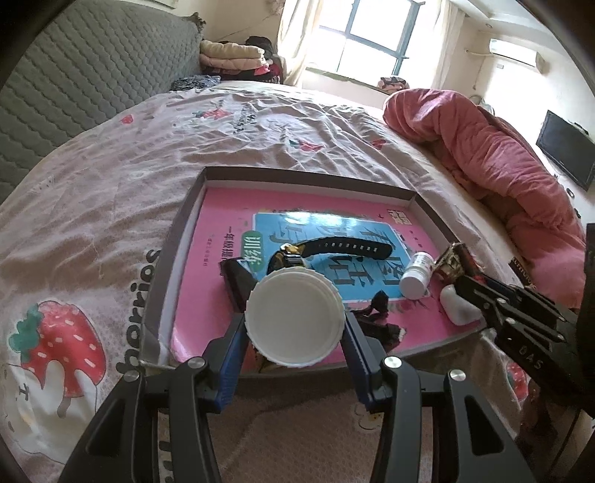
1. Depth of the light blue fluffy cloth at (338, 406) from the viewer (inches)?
I can't spot any light blue fluffy cloth.
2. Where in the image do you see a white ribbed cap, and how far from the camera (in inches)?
(294, 316), 4.2 inches
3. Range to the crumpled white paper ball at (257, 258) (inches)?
I can't tell, because I don't see any crumpled white paper ball.
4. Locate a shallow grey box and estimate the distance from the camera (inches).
(182, 230), 7.0 inches
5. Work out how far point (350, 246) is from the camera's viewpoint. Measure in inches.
Around 8.0 inches.
